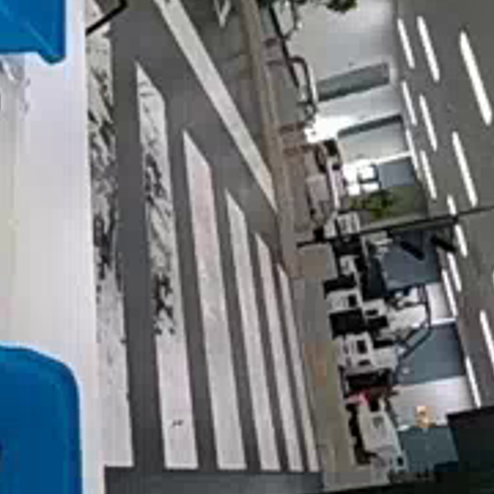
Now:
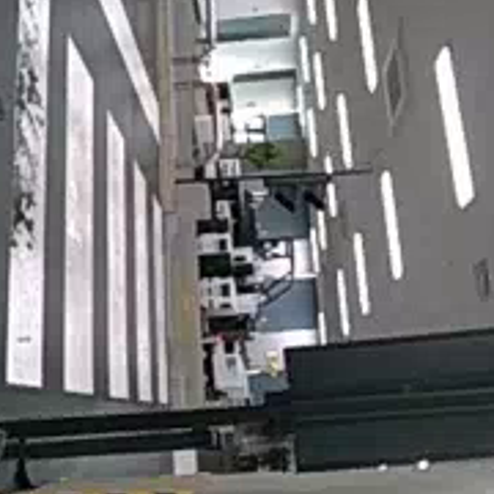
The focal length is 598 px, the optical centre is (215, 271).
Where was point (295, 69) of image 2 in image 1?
[400, 114]
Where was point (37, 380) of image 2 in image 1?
[193, 461]
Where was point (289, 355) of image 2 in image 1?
[453, 421]
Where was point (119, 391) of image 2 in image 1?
[270, 463]
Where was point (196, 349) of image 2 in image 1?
[340, 412]
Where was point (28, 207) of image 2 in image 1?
[166, 294]
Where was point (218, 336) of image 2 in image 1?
[360, 395]
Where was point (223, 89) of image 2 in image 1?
[330, 146]
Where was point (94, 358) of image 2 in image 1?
[243, 433]
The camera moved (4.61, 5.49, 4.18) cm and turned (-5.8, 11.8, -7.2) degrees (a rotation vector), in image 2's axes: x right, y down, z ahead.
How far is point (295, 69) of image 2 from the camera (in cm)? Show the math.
Same point in image 1: (400, 114)
Lens distortion: small
Corrected for the turn = (400, 114) rotated by (5.8, -11.8, 7.2) degrees = (297, 73)
Parallax in y = 73 − 69 = 4 px, too small to triangulate
Depth ≈ 838.2 cm
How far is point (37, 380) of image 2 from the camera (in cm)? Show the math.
Same point in image 1: (193, 461)
Lens distortion: small
Corrected for the turn = (193, 461) rotated by (5.8, -11.8, 7.2) degrees = (49, 389)
Parallax in x = 49 − 37 = 12 px
Pixels from centre = 49 − 215 = -166 px
Depth = (focal length × move right − pixels from centre × move ahead) / parallax = (598 × 4.61 − (-166) × 4.18) / 12 = (2756.78 − (-693.88)) / 12 = 3450.66 / 12 = 287.6 cm
